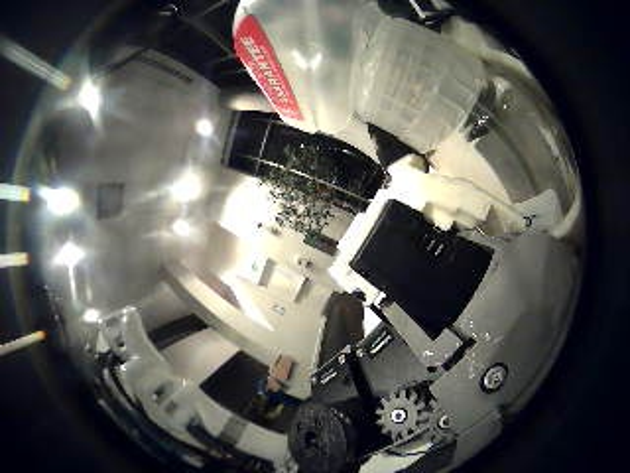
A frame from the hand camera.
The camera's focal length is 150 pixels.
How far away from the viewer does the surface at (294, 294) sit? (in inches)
147.4in
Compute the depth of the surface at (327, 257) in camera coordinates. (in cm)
327.9cm
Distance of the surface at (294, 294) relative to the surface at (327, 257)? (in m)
1.419m
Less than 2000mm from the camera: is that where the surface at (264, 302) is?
No
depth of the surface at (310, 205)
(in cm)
219.4cm
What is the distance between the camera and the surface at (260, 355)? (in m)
2.488m
